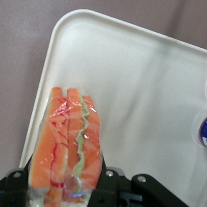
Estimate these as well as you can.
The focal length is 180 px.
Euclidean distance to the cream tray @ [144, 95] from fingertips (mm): 117
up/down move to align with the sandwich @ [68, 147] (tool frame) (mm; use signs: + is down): -21
